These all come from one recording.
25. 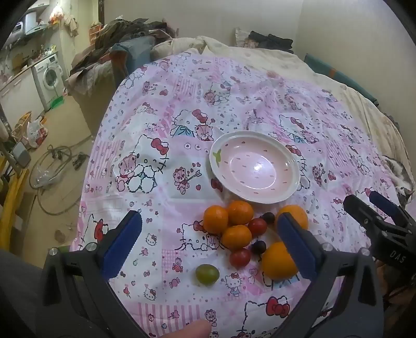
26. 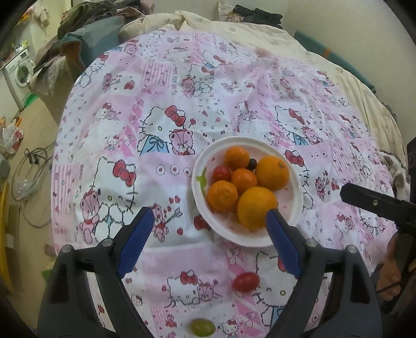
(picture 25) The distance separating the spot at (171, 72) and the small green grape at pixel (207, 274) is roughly 62.1 centimeters.
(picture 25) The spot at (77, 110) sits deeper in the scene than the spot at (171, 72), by 67.1 centimeters.
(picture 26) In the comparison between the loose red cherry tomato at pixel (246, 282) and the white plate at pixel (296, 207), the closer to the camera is the loose red cherry tomato.
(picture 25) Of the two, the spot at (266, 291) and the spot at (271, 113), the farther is the spot at (271, 113).
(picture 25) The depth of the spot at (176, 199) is 26.3 centimeters.
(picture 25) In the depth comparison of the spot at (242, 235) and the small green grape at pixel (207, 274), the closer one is the small green grape at pixel (207, 274).
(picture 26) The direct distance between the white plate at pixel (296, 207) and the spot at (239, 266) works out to 13.7 centimeters.
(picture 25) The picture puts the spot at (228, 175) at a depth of 31.6 centimeters.
